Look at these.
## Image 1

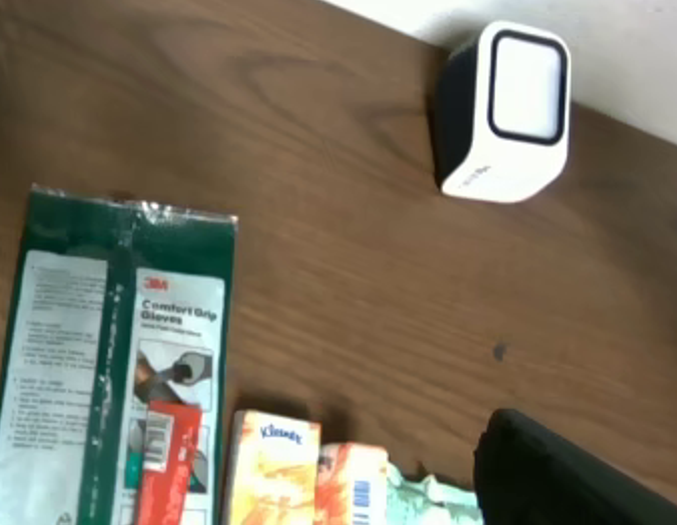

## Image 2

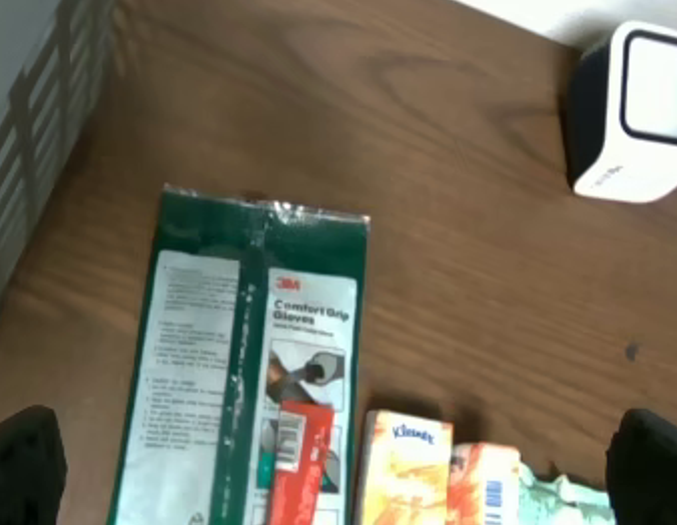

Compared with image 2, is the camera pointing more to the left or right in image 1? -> right
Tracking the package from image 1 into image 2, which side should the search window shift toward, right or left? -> right
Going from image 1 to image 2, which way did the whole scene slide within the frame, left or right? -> right
